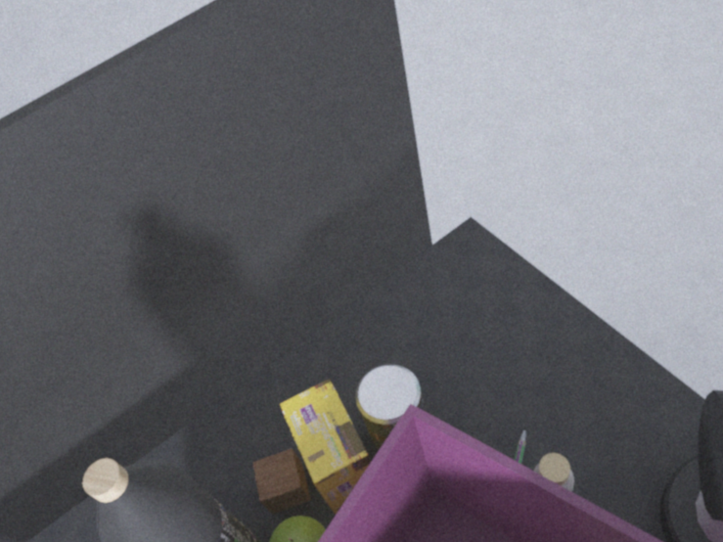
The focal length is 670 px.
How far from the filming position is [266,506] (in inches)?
30.70

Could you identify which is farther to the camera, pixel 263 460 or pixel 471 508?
pixel 263 460

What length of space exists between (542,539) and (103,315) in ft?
1.962

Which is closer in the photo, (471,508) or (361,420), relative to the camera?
(471,508)

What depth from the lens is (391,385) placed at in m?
0.753

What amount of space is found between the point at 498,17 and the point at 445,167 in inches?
31.05

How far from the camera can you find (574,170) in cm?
197.5

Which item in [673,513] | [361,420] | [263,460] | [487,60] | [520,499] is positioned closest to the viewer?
[520,499]

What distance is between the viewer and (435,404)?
849 millimetres

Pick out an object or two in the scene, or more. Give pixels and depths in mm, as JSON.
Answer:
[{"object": "bottle", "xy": [166, 519], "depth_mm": 563}, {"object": "block", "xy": [281, 481], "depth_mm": 773}, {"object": "box", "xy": [327, 442], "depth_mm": 678}, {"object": "can", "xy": [386, 399], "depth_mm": 744}]

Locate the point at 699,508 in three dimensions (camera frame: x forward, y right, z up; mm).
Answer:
(679, 345, -243)

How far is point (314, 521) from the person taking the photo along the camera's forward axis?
0.742 meters

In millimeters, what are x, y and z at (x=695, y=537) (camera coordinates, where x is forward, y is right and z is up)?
(674, 339, -271)

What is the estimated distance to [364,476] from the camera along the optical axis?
0.583m

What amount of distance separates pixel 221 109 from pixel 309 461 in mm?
421

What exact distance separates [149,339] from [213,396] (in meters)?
0.213

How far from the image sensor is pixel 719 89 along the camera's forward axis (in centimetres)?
206.4

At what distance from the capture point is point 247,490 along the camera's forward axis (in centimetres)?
82.7
